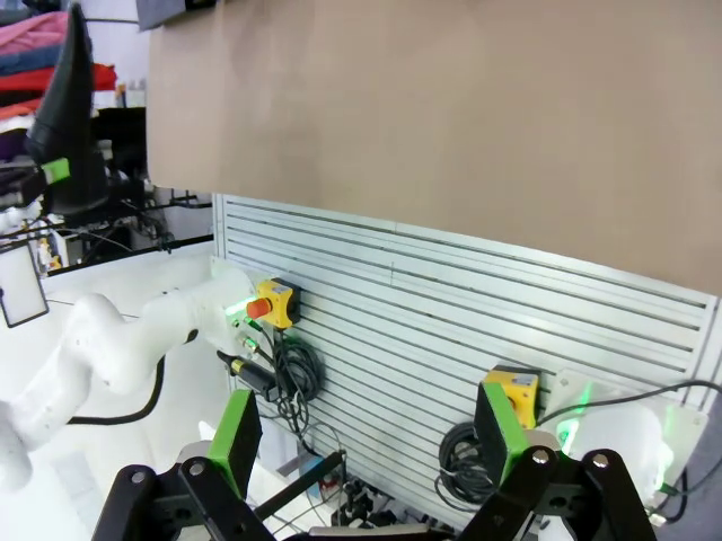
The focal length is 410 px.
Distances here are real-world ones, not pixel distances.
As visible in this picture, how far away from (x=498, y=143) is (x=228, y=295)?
2.154 feet

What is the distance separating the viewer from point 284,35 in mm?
506

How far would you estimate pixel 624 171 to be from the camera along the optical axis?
12.03 inches

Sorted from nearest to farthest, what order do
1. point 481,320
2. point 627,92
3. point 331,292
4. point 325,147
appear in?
point 627,92
point 325,147
point 481,320
point 331,292

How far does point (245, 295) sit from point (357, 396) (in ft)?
1.06

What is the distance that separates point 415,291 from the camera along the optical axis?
64.9 cm

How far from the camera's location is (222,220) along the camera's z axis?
94.5cm

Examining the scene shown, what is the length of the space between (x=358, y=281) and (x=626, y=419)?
489 mm

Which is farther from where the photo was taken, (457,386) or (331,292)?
(331,292)

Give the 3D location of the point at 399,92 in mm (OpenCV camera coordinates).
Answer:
(45, -210, 427)

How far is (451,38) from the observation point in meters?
0.37

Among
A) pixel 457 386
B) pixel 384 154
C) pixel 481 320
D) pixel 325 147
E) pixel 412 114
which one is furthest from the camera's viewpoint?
pixel 457 386

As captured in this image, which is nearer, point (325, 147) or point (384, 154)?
point (384, 154)

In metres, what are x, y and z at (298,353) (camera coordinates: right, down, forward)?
(-0.128, 0.155, 0.843)

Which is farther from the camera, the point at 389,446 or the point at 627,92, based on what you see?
the point at 389,446

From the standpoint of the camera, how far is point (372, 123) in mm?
460

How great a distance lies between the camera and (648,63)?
261 mm

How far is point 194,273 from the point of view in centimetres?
116.3

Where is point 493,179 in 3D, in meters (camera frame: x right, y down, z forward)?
(0.135, -0.100, 0.389)

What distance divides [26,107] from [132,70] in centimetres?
178.1

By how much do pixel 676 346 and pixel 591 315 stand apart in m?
0.13

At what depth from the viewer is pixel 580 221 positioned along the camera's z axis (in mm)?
345

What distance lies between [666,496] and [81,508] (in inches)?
75.67
